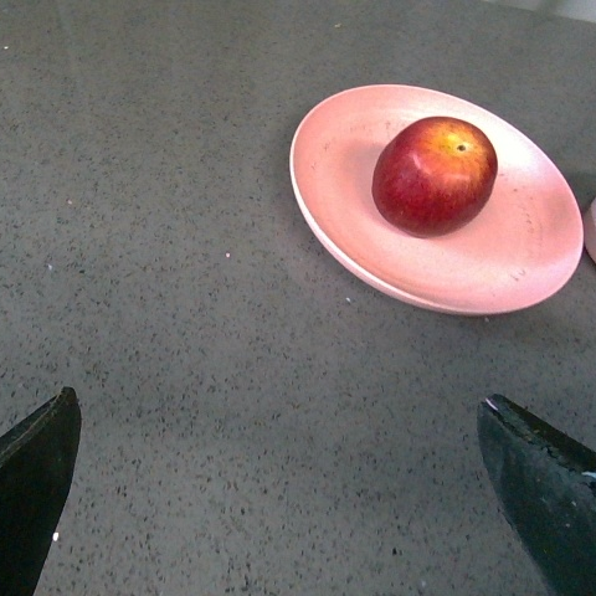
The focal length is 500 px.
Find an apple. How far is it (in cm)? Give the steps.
Pixel: (435, 173)
Opposite edges: (395, 137), (475, 217)
Size in pixels = √((475 − 395)² + (217 − 137)²) = 113 px
Real size ≈ 7.5 cm
Distance from the camera = focal length × real size / size in pixels = 500 × 7.5 / 113 = 33.2 cm
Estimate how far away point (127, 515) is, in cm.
24.5
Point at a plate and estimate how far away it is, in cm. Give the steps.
Pixel: (515, 255)
Opposite edges: (296, 131), (574, 270)
Size in pixels = √((574 − 296)² + (270 − 131)²) = 311 px
Real size ≈ 21.7 cm
Distance from the camera = focal length × real size / size in pixels = 500 × 21.7 / 311 = 34.9 cm
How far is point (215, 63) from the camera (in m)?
0.448
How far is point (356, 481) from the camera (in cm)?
26.7
